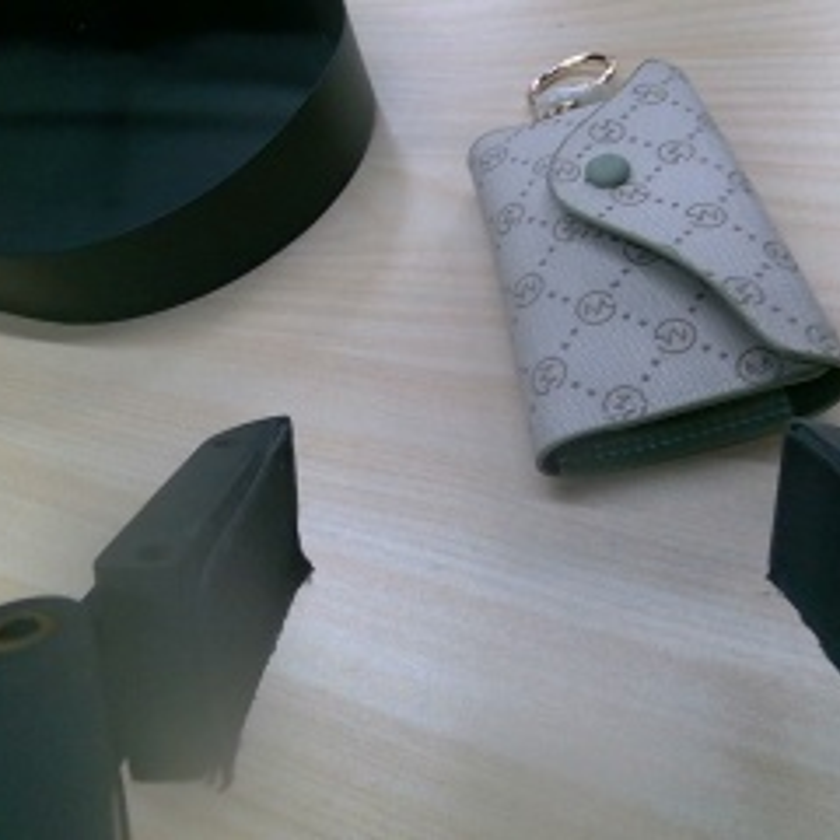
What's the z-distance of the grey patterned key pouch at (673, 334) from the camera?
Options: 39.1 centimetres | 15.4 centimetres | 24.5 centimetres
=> 15.4 centimetres
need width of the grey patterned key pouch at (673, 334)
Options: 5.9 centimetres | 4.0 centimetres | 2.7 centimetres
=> 5.9 centimetres
